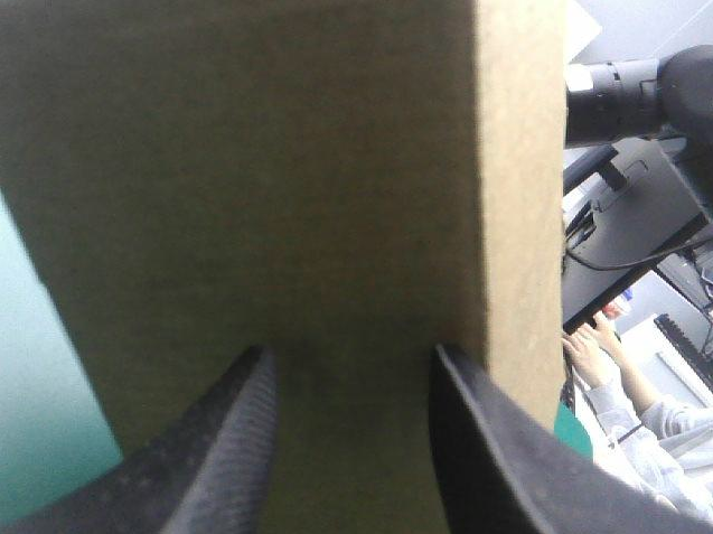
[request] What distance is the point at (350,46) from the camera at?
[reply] About 0.093 m from the camera.
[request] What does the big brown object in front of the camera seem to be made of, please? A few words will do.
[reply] Brown cardboard, it seems
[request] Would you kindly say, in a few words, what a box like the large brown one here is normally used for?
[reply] Storing or shipping things
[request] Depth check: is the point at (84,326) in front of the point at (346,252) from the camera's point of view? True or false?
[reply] False
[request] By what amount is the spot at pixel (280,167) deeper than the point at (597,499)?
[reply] 0.038 m behind.
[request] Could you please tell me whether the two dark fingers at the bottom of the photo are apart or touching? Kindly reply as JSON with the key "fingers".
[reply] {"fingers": "apart"}
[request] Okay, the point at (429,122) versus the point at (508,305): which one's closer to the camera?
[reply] the point at (429,122)
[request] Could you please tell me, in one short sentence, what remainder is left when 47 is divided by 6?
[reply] The remainder is 5.
